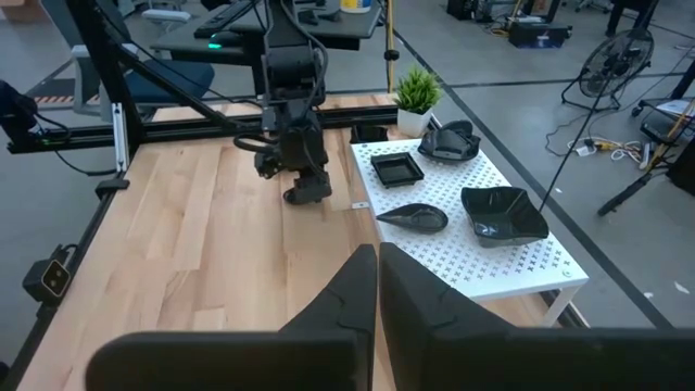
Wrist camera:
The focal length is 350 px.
gripper aperture needed for the small green plant at (x=418, y=86)? 10.0 cm
Tell me the distance between the camera and the small green plant at (x=418, y=86). 81.1 cm
